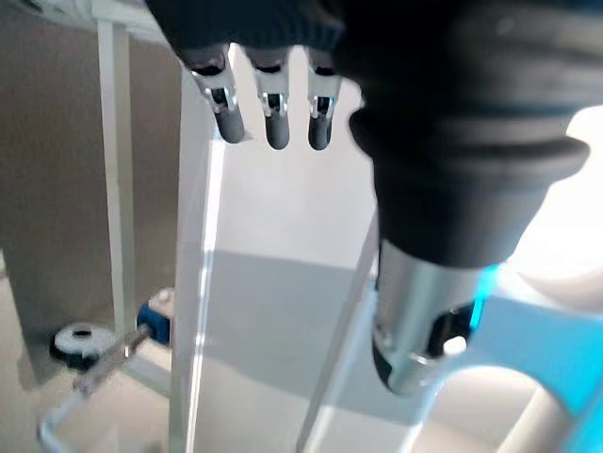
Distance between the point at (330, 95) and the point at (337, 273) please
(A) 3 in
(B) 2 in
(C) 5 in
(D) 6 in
(C)
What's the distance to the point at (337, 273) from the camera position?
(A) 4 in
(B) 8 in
(B)
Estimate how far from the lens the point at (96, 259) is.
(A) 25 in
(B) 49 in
(A)
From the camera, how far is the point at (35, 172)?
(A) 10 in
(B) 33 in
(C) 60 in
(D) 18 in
(D)
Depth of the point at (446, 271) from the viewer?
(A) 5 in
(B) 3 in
(B)
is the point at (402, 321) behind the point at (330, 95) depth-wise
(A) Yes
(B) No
(B)
